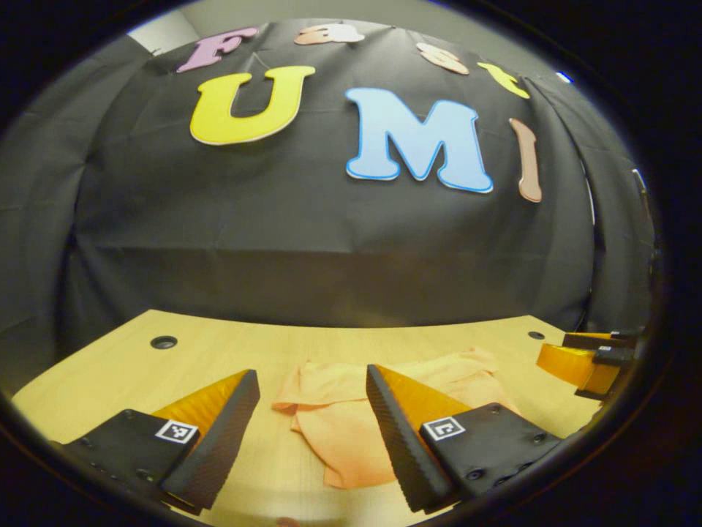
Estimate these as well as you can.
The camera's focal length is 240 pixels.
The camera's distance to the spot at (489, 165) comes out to 19.0 in.
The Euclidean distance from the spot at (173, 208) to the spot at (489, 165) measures 31.8 in.
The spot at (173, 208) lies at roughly 17.0 in from the camera.
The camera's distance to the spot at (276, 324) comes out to 20.2 in.
